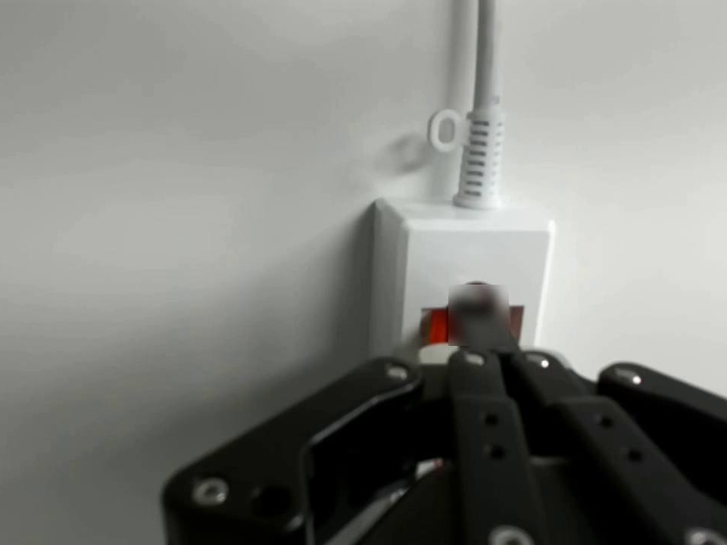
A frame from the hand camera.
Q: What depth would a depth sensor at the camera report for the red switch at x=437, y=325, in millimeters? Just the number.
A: 171
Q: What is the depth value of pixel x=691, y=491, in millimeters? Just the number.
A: 77
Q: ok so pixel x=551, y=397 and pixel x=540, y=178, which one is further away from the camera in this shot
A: pixel x=540, y=178
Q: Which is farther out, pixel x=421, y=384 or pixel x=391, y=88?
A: pixel x=391, y=88
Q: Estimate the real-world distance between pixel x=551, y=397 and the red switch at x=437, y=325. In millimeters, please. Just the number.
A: 64
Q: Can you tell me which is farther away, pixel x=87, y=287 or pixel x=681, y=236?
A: pixel x=681, y=236
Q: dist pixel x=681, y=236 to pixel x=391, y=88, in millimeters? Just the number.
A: 130
